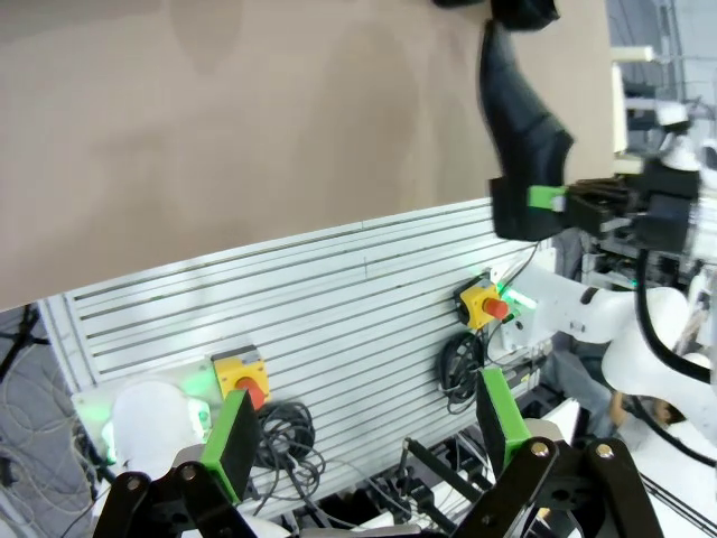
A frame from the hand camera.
closer to camera (the slatted panel at (337, 304) vs the held shoe at (518, 110))	held shoe
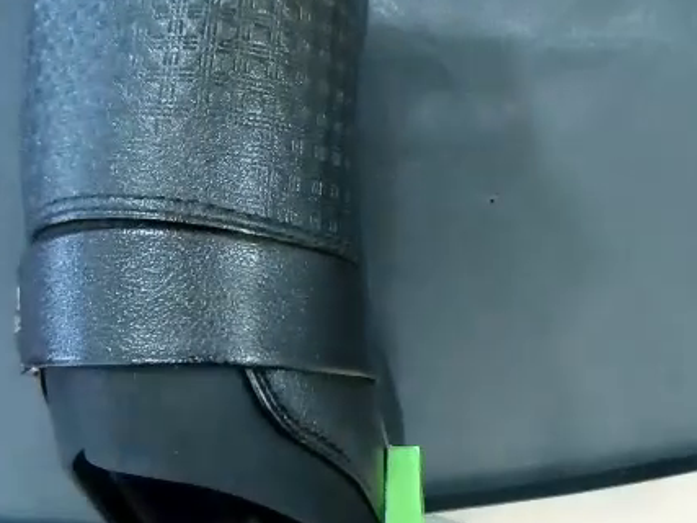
closer to camera (the stand at (568, 247) vs pixel (191, 51))	pixel (191, 51)
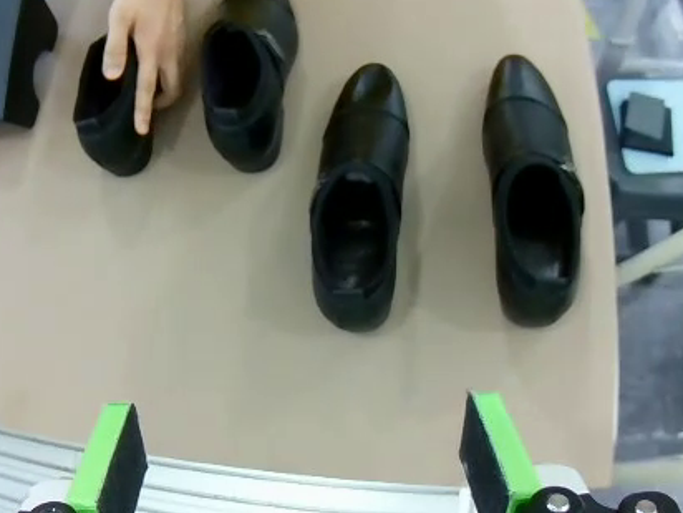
closer to camera (pixel (103, 131) vs pixel (673, 319))	pixel (103, 131)
